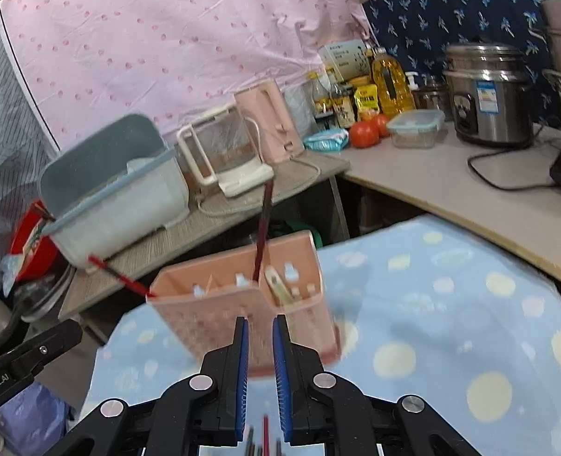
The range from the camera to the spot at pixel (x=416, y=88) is 87.9cm.
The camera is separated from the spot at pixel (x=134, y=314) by 52.4cm.
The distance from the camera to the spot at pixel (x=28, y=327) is 69.3cm.
